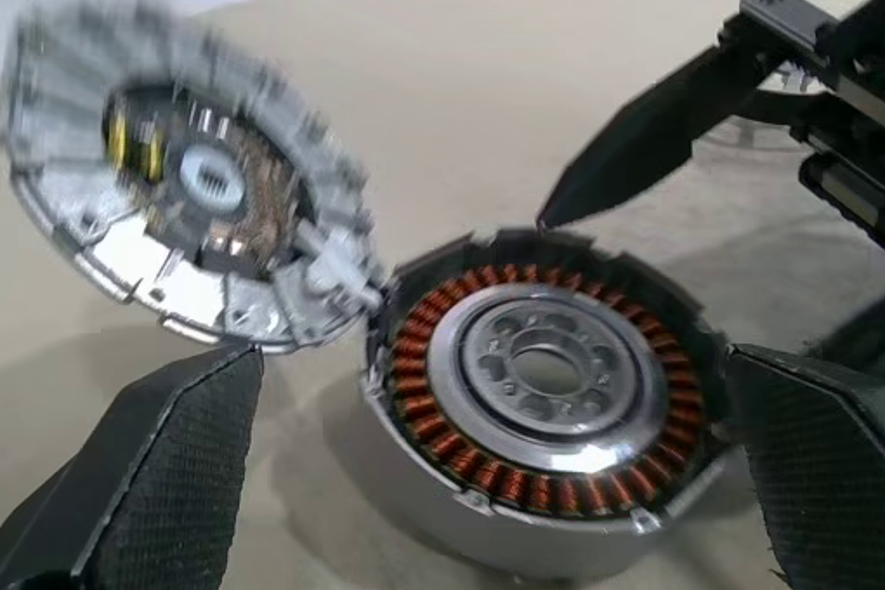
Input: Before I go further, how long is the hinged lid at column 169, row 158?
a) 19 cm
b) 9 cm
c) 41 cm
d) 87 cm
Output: b) 9 cm
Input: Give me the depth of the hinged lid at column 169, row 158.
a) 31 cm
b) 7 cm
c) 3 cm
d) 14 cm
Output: d) 14 cm
